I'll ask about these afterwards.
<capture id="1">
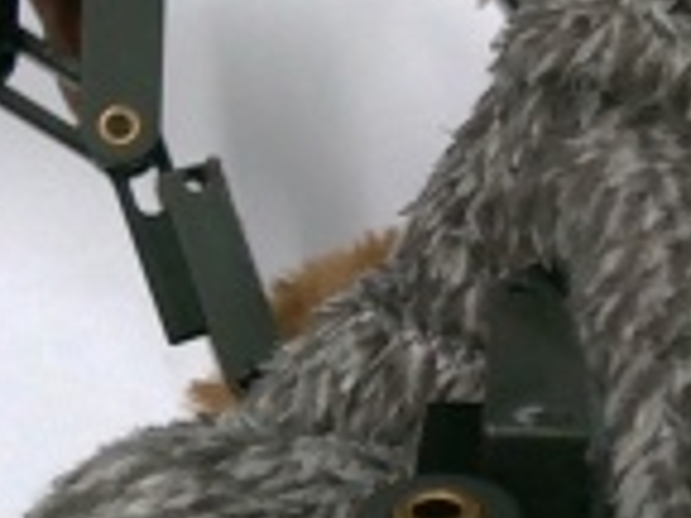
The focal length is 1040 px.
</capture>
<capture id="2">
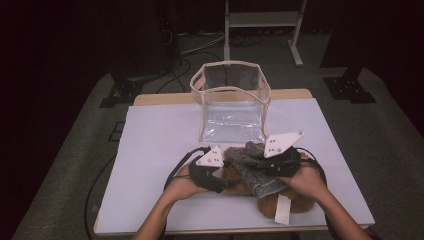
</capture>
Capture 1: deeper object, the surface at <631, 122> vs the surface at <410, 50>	the surface at <410, 50>
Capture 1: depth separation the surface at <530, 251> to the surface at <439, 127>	21.2 cm
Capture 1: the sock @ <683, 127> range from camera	8.9 cm
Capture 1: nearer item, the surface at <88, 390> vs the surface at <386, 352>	the surface at <386, 352>
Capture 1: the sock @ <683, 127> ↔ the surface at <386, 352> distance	3.4 cm
